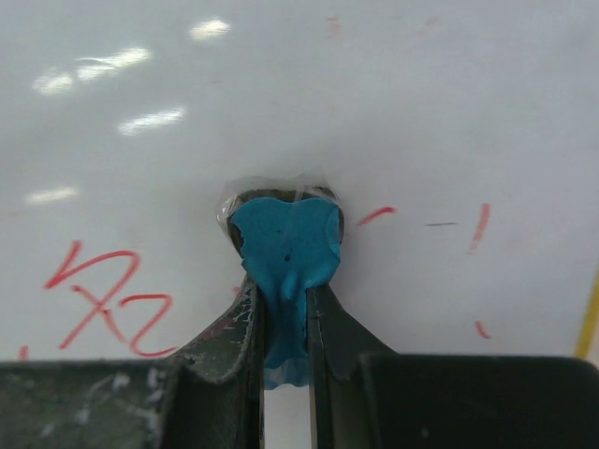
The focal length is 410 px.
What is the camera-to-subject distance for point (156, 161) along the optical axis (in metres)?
0.133

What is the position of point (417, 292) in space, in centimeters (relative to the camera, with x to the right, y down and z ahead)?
(4.2, 2.4, 14.2)

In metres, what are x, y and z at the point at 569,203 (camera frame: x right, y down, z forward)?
(0.091, -0.007, 0.134)

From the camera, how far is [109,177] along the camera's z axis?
13.5cm

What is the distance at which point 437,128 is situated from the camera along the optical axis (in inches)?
5.01

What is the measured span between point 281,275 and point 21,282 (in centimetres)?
9.9

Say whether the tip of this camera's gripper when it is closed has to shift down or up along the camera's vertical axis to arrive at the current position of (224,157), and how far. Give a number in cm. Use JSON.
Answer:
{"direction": "up", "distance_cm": 4.3}

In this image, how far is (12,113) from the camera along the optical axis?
0.122 meters

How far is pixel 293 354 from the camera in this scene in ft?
0.403

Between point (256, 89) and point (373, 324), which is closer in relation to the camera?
point (256, 89)

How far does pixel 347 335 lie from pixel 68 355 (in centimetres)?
12.7

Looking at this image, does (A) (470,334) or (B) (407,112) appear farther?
(A) (470,334)

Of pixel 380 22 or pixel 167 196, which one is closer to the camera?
pixel 380 22

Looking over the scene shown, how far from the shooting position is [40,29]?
0.371ft

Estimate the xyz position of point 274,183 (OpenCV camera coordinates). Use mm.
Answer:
(-8, -14, 137)

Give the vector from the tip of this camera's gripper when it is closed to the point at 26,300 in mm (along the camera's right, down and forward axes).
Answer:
(-99, 7, 0)

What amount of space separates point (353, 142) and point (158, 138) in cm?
6.3

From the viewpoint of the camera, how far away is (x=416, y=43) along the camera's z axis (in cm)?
12.0

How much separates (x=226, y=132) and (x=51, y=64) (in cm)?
5.3

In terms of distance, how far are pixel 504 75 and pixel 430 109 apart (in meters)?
0.024

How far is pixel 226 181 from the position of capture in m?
0.136

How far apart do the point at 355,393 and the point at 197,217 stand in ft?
0.354

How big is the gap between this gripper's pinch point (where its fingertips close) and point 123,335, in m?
0.072

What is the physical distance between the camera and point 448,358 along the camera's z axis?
0.035 meters

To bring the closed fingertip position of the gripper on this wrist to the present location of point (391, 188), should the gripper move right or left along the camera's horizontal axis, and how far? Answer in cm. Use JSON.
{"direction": "right", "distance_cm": 3.2}
